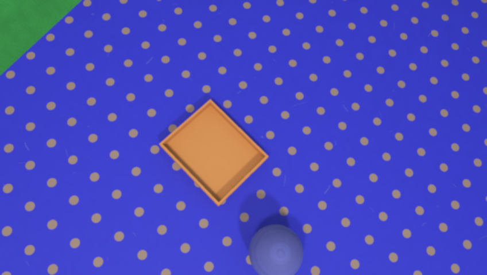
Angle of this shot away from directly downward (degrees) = 16°
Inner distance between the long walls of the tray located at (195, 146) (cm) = 5.3 cm
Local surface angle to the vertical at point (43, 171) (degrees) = 90°
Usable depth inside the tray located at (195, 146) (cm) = 0.8 cm
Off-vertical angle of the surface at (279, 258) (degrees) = 81°
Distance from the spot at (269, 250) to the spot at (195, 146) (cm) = 10.6 cm
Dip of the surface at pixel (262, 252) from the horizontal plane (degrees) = 38°
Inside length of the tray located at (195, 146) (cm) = 6.6 cm
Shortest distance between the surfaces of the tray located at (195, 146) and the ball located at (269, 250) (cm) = 3.6 cm
